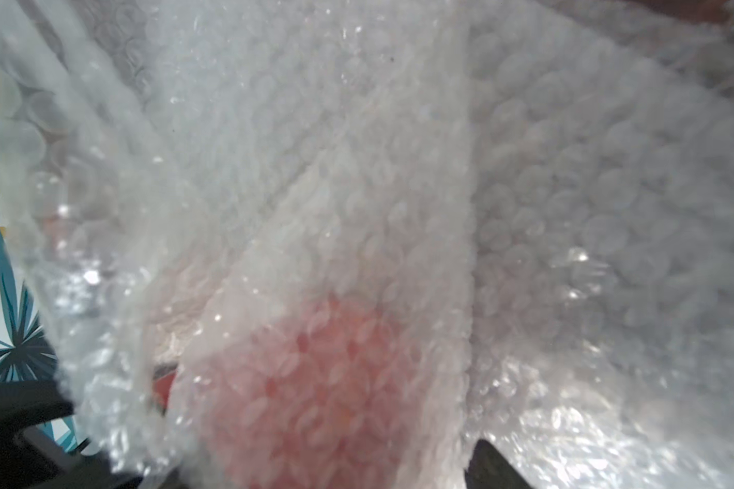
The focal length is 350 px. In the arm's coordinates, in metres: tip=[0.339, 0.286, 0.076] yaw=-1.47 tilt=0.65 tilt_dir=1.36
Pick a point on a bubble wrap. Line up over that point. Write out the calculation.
Bubble wrap: at (657, 388)
Spot straight below the gripper: (424, 364)
Offset right in the picture ≈ 0.067 m
Offset up in the picture ≈ 0.017 m (measured in the arm's xy plane; from this camera angle, the point appears below the landing spot)
Picture right, in the arm's axes = (cos(yaw), sin(yaw)) = (cos(-1.47), sin(-1.47)) = (0.101, -0.995)
Picture up, in the arm's axes = (-sin(yaw), cos(yaw)) = (0.995, 0.101)
Move = offset right · picture right + offset up · picture up = 0.067 · (0.101, -0.995) + 0.017 · (0.995, 0.101) = (0.024, -0.065) m
Target = tip + move = (0.339, 0.286) + (0.024, -0.065) = (0.363, 0.221) m
Distance to move = √(0.024² + (-0.065)²) = 0.069 m
Lined up before moving (within 0.02 m)? 0.069 ≥ 0.02, so no
